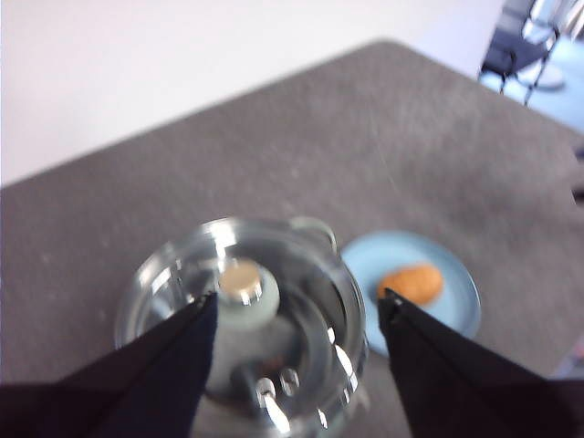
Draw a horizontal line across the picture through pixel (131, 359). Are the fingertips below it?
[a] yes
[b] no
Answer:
b
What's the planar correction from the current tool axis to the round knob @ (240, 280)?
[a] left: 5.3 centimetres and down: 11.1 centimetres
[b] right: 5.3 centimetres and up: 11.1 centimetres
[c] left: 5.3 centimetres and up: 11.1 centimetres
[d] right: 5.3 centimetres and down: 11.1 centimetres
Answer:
a
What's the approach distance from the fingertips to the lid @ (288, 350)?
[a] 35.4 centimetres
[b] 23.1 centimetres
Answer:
b
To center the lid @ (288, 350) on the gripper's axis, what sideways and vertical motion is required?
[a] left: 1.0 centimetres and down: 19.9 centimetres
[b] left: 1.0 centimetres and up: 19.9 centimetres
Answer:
a
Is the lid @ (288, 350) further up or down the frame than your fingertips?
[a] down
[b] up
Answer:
a
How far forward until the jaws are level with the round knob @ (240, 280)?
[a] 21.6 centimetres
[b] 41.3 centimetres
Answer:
a
